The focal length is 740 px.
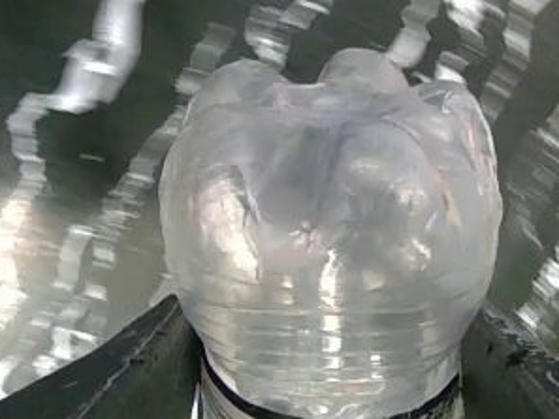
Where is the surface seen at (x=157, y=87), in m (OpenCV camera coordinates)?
(-0.039, -0.039, 0.238)

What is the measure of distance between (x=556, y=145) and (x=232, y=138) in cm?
24.8

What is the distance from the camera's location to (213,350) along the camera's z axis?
128 millimetres

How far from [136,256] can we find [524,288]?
0.618ft

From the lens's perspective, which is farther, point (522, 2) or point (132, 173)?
point (522, 2)

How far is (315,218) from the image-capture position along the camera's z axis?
108mm

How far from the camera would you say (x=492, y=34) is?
0.292 metres

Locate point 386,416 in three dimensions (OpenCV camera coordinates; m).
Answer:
(0.018, 0.035, 0.124)

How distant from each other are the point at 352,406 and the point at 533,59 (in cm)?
22.9

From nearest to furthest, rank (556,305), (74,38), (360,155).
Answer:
(360,155) < (74,38) < (556,305)

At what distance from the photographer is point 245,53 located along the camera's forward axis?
248 millimetres

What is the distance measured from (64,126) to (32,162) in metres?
0.014

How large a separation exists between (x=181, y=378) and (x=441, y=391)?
4.6 cm

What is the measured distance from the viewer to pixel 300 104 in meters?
0.119

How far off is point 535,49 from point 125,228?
0.185 meters

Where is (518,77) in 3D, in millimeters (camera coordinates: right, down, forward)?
(101, -56, 304)

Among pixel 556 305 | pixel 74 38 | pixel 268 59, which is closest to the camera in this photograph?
pixel 74 38

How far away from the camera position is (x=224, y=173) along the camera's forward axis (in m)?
0.113

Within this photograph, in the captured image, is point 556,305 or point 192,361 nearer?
point 192,361

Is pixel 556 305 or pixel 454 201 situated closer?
pixel 454 201

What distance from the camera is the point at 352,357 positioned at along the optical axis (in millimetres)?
117

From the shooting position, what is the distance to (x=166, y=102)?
0.790 feet

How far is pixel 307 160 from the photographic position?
11.1 centimetres
